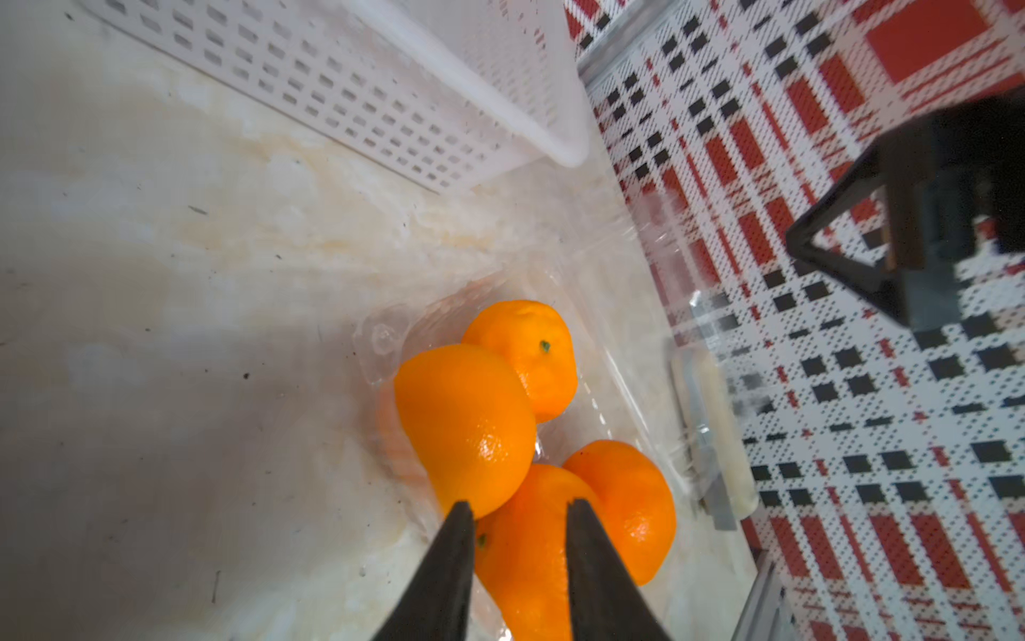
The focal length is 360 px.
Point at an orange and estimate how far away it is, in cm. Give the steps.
Pixel: (460, 397)
Edge pixels: (415, 452), (527, 398)
Size in pixels = sqrt((527 - 415)^2 + (452 - 398)^2) = 124 px
Actual size: about 5.2 cm
Distance from the camera = focal length * actual size / size in pixels = 360 * 5.2 / 124 = 15.1 cm
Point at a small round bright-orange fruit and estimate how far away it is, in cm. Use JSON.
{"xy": [628, 484], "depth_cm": 20.0}
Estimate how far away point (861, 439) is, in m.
0.411
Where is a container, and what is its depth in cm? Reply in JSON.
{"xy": [407, 328], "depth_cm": 21.5}
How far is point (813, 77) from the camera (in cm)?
43.4
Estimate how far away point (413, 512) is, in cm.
18.2
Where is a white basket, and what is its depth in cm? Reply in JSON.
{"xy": [411, 105], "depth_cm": 18.4}
